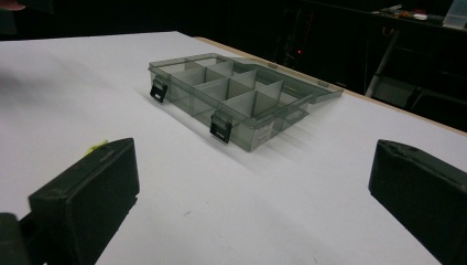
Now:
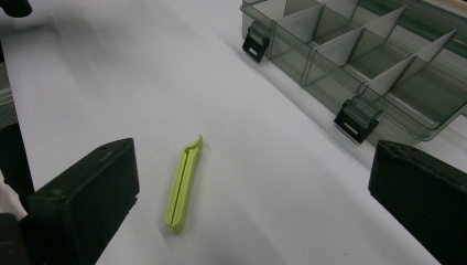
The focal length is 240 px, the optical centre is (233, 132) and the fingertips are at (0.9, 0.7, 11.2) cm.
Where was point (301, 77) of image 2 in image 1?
[189, 109]
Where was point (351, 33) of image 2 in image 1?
[220, 81]
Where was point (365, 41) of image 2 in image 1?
[233, 87]
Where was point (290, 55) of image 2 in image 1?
[186, 98]
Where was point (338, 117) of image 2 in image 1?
[211, 128]
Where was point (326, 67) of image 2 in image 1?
[201, 97]
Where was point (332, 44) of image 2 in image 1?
[207, 86]
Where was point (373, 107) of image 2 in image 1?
[226, 114]
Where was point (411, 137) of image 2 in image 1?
[251, 129]
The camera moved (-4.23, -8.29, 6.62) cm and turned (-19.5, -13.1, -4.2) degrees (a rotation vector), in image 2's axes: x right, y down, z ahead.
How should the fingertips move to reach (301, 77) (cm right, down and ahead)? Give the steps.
Same point in image 1: (189, 109)
Lens distortion: small
With the camera's turn undone = (189, 109) rotated by (19.5, 13.1, 4.2) degrees = (248, 20)
Parallax in y = 20 - 77 = -57 px
Pixels from centre = 20 - 132 = -112 px
Depth = (focal length * move down - pixels from centre * move ahead) / parallax = (240 * (-8.29) - (-112) * 6.62) / (-57) = (-1989.6 - (-741.44)) / (-57) = -1248.16 / (-57) = 21.9 cm
Right of the camera = (x - centre x) * depth / focal length = (301 - 233) * 21.9 / 240 = 6.2 cm
Down from the camera = (y - centre y) * depth / focal length = (77 - 132) * 21.9 / 240 = -5.0 cm
From the fingertips = (right, down, depth) - fingertips = (6.2, -5.0, 21.9) - (0.9, 0.7, 11.2) = (5.3, -5.7, 10.7) cm
Between the fingers? no
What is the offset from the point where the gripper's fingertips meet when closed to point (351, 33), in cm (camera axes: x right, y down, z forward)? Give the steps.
Same point in image 1: (220, 81)
Lens distortion: small
With the camera's turn undone = (220, 81) rotated by (19.5, 13.1, 4.2) degrees = (286, -16)
Parallax in x = 286 - 351 = -65 px
Pixels from centre = 286 - 233 = 53 px
Depth = (focal length * move right - pixels from centre * move ahead) / parallax = (240 * (-4.23) - 53 * 6.62) / (-65) = (-1015.2 - 350.86) / (-65) = -1366.06 / (-65) = 21.0 cm
Right of the camera = (x - centre x) * depth / focal length = (351 - 233) * 21.0 / 240 = 10.3 cm
Down from the camera = (y - centre y) * depth / focal length = (33 - 132) * 21.0 / 240 = -8.7 cm
From the fingertips = (right, down, depth) - fingertips = (10.3, -8.7, 21.0) - (0.9, 0.7, 11.2) = (9.4, -9.4, 9.8) cm
Between the fingers? no
